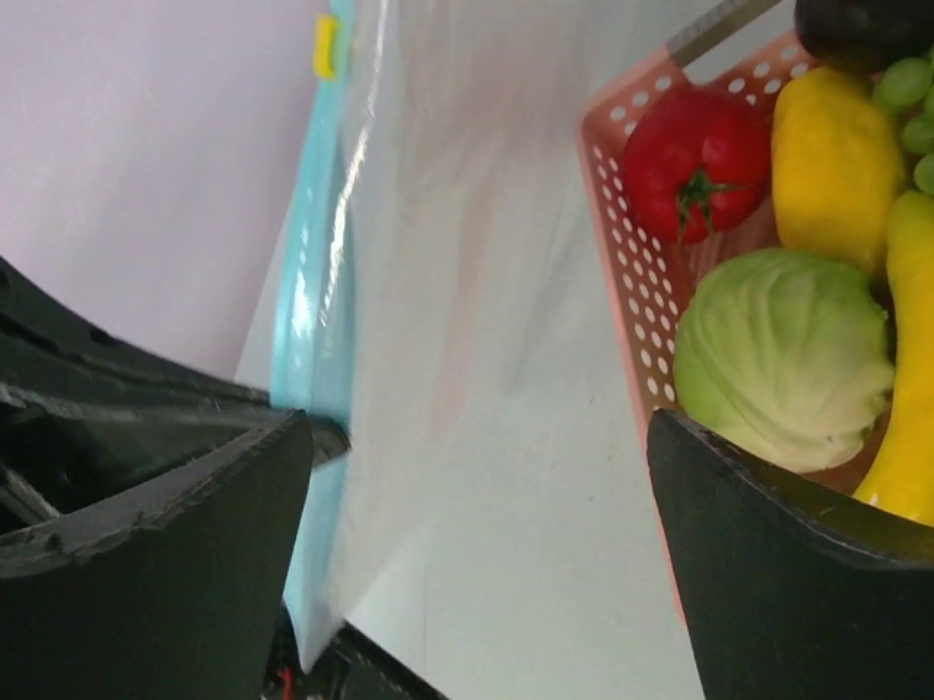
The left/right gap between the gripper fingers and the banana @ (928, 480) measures 15.8 cm to the right.
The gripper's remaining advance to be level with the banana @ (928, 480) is 2.3 cm.
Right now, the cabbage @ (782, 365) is 15.2 cm from the gripper tips.
